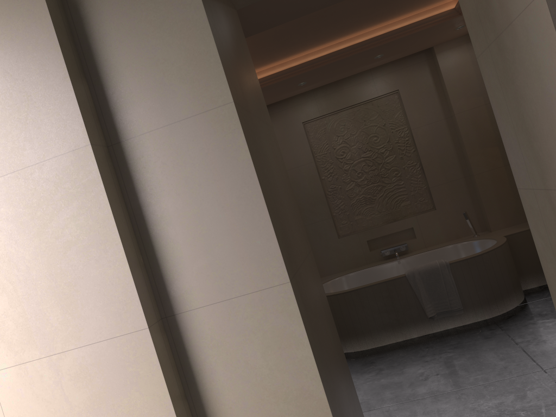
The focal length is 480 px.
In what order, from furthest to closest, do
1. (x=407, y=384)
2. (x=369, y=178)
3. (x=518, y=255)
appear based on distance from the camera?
1. (x=369, y=178)
2. (x=518, y=255)
3. (x=407, y=384)

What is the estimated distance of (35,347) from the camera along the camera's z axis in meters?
1.65

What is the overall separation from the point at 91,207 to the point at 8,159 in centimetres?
34

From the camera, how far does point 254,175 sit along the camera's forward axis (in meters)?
1.61

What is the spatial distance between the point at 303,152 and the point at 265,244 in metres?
3.72

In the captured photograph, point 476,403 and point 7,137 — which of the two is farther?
point 476,403

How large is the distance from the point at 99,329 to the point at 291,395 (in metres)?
0.68

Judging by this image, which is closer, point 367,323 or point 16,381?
point 16,381

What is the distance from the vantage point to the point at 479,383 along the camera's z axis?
2.99 meters

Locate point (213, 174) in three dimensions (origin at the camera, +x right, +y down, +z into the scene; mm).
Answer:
(-219, -117, 1637)

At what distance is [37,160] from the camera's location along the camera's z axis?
5.30 ft

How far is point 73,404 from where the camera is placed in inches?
64.6

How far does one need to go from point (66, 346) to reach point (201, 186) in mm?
708

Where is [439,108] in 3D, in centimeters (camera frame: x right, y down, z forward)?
(168, -104, 501)

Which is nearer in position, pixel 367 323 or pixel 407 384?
pixel 407 384

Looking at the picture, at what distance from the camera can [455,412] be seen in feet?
8.96

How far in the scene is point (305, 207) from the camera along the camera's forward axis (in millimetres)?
5284

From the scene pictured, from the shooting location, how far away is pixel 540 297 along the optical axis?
4147mm

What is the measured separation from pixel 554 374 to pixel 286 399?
78.4 inches

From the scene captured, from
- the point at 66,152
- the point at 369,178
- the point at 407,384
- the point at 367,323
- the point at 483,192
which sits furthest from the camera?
the point at 369,178

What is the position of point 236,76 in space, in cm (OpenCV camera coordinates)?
(-16, -50, 182)

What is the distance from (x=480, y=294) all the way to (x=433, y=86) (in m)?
2.21

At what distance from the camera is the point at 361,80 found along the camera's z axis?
512 cm
